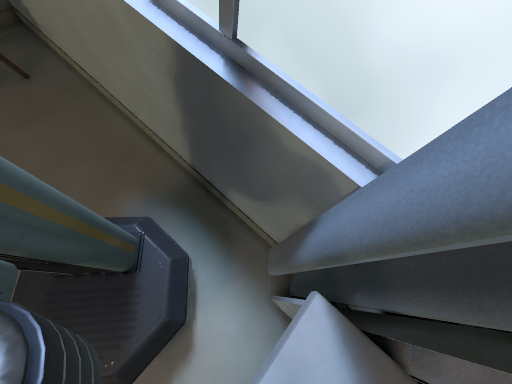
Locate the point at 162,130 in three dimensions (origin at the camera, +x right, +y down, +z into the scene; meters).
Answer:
(-0.434, -0.286, 1.034)

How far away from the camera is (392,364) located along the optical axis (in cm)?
47.3

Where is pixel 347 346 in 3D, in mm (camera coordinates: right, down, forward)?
(195, 329, 474)

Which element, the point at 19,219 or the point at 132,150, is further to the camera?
the point at 132,150

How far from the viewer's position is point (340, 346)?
472 millimetres

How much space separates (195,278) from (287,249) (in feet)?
1.577

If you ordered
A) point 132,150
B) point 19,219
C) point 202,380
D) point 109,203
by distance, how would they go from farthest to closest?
1. point 132,150
2. point 109,203
3. point 202,380
4. point 19,219

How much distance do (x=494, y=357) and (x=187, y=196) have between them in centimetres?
107.5

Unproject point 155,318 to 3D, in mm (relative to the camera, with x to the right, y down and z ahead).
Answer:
(-310, 390, 687)

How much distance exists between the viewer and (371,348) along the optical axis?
0.479 meters

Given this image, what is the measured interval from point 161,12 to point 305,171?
20.65 inches

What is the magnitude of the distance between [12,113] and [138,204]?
0.842m

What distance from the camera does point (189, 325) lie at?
908 millimetres

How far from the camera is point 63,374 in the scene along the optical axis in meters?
0.132

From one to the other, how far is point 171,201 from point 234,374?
0.778m

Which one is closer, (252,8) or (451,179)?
(451,179)

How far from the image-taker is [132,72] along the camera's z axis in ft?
2.651

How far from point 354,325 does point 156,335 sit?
57.9cm

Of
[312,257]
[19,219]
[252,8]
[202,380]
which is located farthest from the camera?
[202,380]

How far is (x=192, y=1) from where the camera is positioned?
0.505 metres

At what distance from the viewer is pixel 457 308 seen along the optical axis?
0.931ft

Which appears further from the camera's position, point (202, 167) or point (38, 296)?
point (202, 167)

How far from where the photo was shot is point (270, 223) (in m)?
0.910
